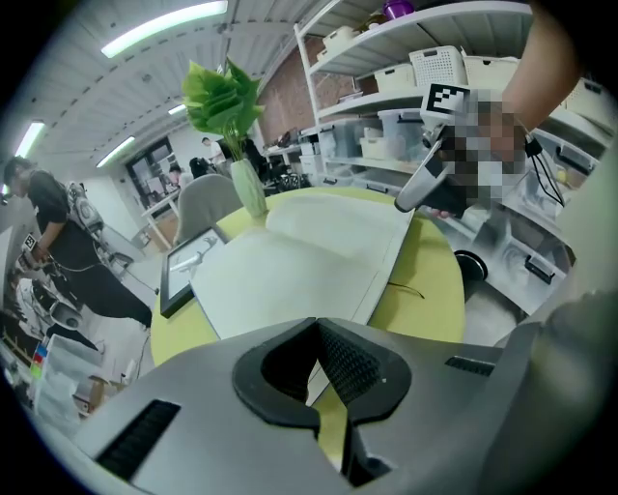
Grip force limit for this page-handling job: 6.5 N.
Prompt: Point (445, 305) is it farther from camera than point (246, 124)?
Response: No

Prompt: Give me the range from the camera to the round yellow-green worktop at (430, 291). Use centimetres. A rough figure will do.
Response: Roughly 13 cm

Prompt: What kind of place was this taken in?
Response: A busy indoor workshop or lab

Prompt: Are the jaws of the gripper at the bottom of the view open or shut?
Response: The gripper is open, with a gap between its jaws.

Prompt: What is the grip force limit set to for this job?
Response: The grip force limit is 6.5 N.

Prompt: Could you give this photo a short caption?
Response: Open book on a round table

Prompt: Tell me how far into the scene point (411, 310) sits, measured from the camera. Use centimetres. A rough figure will do.
Response: Roughly 12 cm

